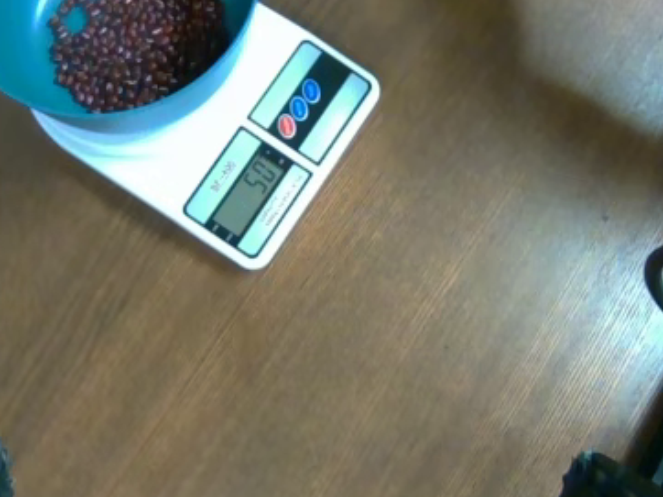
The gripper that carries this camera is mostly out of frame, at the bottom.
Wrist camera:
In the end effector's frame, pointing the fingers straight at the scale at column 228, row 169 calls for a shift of 4.3 cm left and 3.8 cm down.
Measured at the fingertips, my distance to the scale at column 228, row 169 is 30.2 cm.
